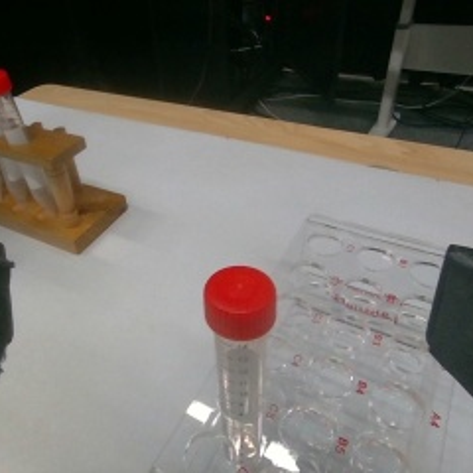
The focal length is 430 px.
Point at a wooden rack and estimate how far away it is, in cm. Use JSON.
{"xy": [69, 227], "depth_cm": 33.9}
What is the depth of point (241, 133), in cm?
50.5
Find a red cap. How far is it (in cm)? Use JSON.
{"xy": [241, 290], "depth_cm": 12.2}
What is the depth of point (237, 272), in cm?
12.7
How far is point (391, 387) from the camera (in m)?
0.155
